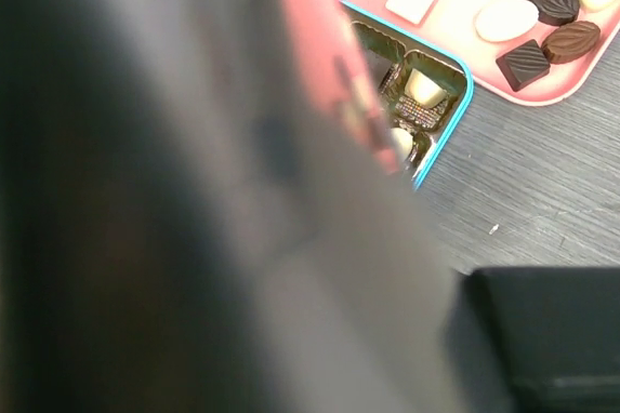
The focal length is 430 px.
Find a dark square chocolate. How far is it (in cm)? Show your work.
Position in the image: (525, 64)
Opposite edges: (514, 49), (533, 81)
Apparent size = sqrt((533 - 514)^2 + (81 - 49)^2) = 37 px
Real size: about 2.5 cm
Depth = focal length * real size / apparent size = 430 * 2.5 / 37 = 29.1 cm
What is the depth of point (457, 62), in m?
0.251
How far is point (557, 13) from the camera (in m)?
0.275
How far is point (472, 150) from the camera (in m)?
0.301
